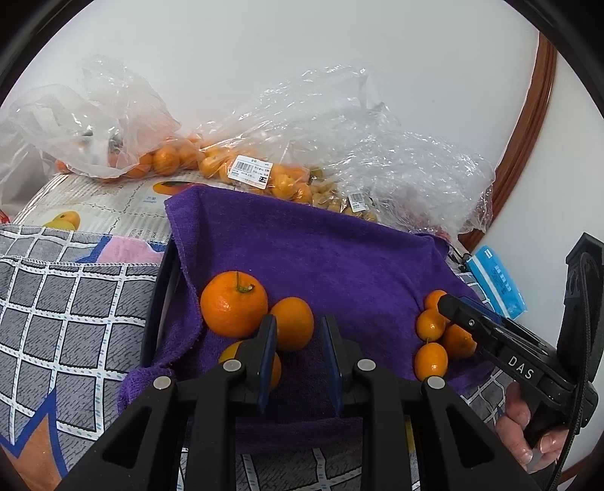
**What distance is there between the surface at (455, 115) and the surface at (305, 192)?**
About 41.2 cm

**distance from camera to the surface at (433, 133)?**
About 38.1 cm

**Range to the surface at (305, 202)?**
About 31.5 cm

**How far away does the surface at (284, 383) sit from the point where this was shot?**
About 13.3 cm

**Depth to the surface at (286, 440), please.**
About 8.6 cm

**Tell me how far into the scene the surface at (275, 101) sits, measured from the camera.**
About 26.2 cm

